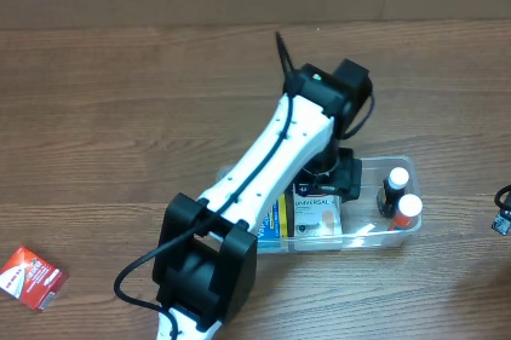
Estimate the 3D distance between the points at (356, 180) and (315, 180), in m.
0.066
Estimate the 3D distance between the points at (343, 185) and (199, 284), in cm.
29.5
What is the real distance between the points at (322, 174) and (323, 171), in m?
0.009
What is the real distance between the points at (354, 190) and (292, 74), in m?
0.216
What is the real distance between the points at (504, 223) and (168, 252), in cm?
42.6
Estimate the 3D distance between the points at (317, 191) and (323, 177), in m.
0.031
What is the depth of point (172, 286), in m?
0.564
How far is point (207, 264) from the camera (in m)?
0.560
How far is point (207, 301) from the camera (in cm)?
55.3
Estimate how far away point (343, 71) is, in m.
0.707
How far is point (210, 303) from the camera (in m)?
0.552
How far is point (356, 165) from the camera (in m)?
0.821
